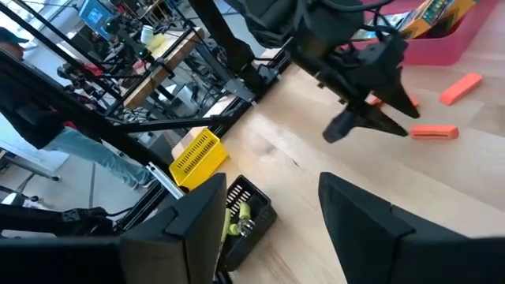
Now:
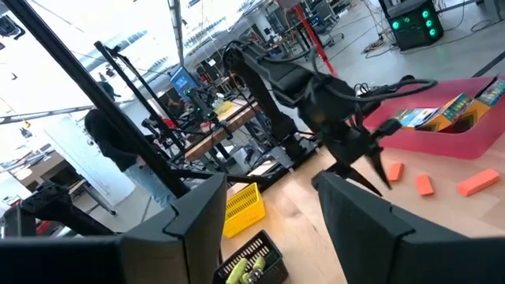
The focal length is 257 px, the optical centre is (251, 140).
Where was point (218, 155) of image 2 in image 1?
[161, 97]
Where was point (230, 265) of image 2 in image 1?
hidden
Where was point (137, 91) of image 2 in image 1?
[39, 33]
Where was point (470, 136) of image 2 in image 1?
[454, 39]
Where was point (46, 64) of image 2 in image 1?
out of view
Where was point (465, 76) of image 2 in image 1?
out of view
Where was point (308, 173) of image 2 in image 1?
[273, 103]
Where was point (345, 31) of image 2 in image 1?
out of view
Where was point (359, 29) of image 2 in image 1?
out of view
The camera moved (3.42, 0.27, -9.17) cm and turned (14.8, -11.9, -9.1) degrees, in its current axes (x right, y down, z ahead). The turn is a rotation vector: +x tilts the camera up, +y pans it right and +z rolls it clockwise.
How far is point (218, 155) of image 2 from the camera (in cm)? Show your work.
Same point in image 1: (161, 97)
Lens distortion: small
Corrected for the turn = (161, 97) rotated by (-14.8, 11.9, 9.1) degrees = (221, 155)
Disparity in x = 221 - 218 = 3 px, too small to triangulate
Depth ~ 363.5 cm
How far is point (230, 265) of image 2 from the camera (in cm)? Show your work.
Same point in image 1: hidden, so can't triangulate
Depth ~ 55.0 cm
